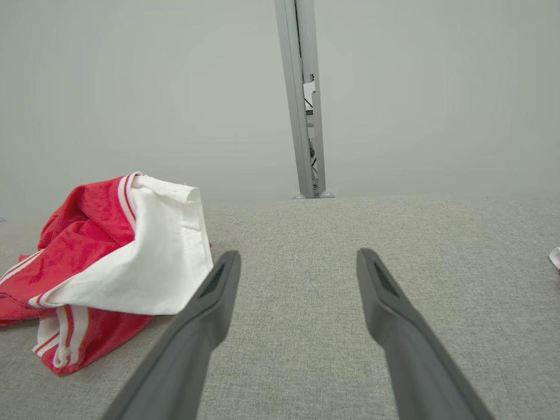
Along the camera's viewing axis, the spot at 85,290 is eighteen centimetres out.
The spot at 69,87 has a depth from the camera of sixty-nine centimetres.
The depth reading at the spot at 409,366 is six centimetres.
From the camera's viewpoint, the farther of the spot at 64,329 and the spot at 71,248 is the spot at 71,248.
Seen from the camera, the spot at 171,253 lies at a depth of twenty-five centimetres.
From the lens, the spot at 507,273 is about twenty-three centimetres away.
